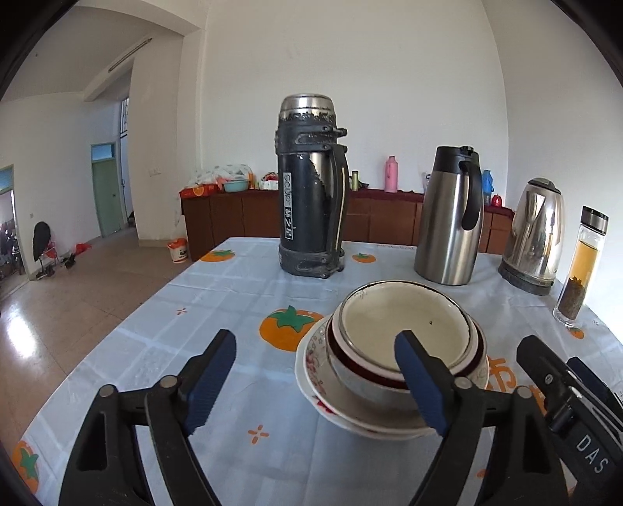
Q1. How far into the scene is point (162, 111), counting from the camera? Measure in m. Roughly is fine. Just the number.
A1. 2.3

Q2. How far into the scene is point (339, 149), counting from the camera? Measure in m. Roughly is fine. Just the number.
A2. 0.4

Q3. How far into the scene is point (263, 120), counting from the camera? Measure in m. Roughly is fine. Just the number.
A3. 2.2

